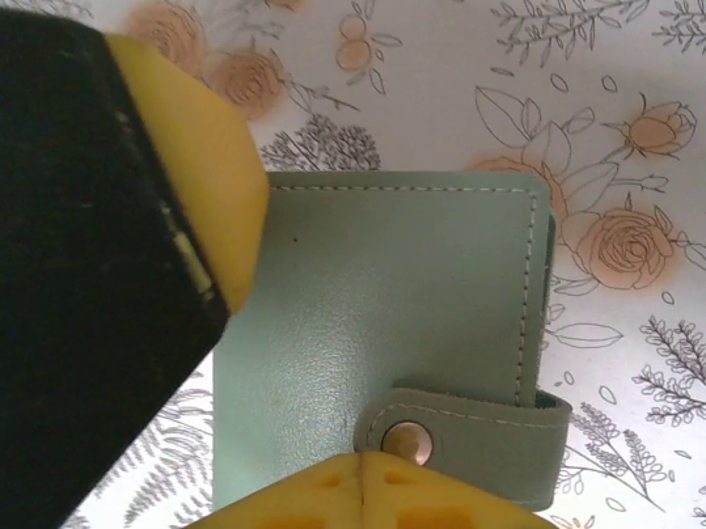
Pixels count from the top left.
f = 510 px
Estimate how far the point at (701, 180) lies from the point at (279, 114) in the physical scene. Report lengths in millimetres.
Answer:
144 millimetres
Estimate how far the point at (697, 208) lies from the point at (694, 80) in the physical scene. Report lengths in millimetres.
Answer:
41 millimetres
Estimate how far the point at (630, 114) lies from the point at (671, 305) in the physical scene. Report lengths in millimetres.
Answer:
63 millimetres
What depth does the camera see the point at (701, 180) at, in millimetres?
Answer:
161 millimetres
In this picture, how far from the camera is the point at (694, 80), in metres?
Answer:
0.162 metres
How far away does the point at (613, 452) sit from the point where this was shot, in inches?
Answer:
6.5 inches
